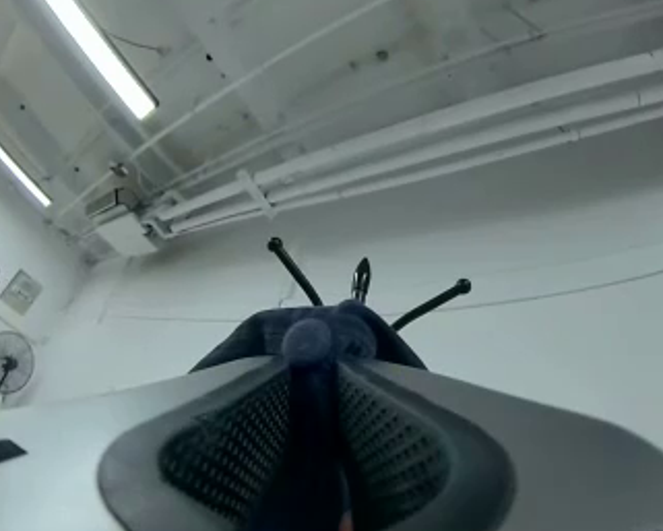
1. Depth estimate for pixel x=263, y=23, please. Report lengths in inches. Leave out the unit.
71.5
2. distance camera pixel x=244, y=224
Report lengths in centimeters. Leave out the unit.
291.4
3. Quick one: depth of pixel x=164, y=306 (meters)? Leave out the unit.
2.749
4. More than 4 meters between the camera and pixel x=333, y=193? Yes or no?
No.
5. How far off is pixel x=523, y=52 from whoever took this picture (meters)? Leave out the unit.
1.511
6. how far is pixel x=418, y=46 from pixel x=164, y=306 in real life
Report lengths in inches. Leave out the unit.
122.3
